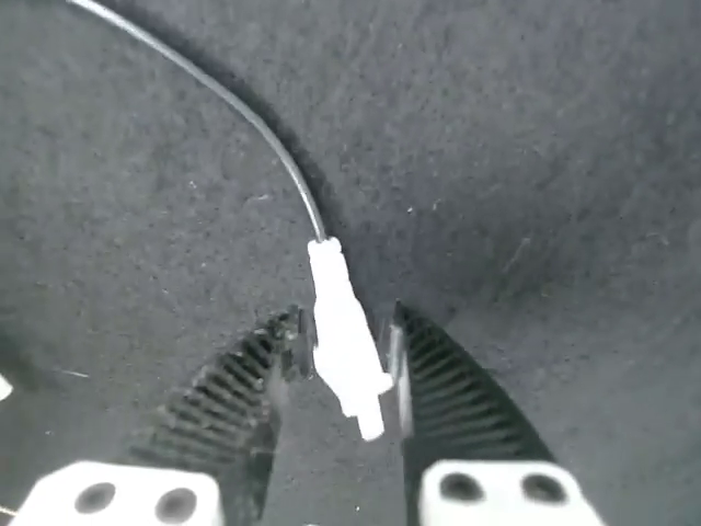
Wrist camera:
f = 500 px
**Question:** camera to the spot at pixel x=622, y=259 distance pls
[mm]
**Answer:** 129 mm

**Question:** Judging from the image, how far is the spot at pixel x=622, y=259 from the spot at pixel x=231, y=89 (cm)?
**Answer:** 10.6 cm

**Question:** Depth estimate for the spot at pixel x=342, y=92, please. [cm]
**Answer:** 11.1 cm

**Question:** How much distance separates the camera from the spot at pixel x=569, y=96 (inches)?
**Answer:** 4.3 in

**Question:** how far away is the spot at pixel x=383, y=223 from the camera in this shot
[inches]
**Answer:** 5.0 in

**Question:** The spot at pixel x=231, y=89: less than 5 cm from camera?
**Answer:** no

